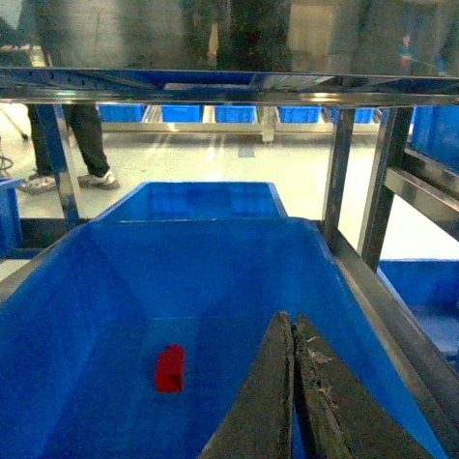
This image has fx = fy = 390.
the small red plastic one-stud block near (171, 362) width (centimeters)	3.2
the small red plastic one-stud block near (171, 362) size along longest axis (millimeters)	58
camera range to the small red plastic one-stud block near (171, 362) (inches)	19.0
